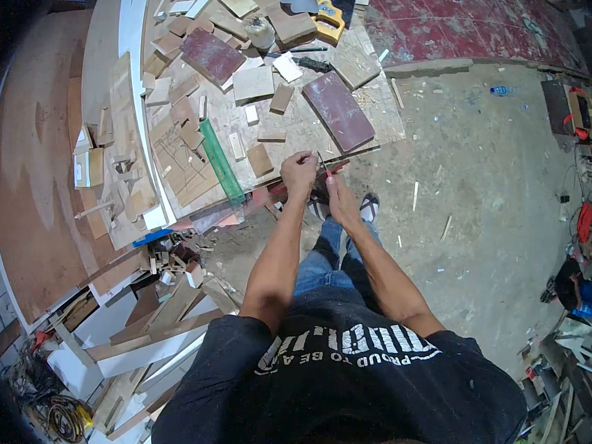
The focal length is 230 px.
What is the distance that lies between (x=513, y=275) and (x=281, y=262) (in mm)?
2136

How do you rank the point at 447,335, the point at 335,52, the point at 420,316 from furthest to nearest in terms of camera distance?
the point at 335,52
the point at 420,316
the point at 447,335

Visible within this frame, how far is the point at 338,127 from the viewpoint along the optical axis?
50.2 centimetres

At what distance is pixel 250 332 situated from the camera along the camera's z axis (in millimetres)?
289

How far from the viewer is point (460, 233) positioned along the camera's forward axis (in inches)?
48.63

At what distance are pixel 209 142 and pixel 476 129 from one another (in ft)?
4.85

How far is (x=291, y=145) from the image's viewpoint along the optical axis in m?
0.55

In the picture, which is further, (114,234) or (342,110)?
(114,234)

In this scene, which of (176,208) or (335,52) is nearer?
(335,52)

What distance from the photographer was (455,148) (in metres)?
1.08

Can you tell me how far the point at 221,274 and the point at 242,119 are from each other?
1290mm

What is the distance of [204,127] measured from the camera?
0.56 meters

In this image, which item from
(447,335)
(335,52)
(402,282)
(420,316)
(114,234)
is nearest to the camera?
(447,335)

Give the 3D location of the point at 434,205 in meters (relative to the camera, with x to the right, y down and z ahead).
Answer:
(0.836, -0.106, 1.197)

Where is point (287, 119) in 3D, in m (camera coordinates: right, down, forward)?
(-0.026, -0.260, 0.535)

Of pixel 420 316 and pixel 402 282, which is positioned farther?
pixel 402 282

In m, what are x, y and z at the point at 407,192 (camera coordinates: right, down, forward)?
(0.649, -0.178, 1.220)

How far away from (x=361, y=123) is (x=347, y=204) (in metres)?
0.20

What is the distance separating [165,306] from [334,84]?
1657 mm

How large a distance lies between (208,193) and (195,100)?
277 mm

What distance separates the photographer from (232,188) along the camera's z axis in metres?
0.60

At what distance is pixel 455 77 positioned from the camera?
909mm

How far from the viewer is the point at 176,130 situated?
1.854 ft
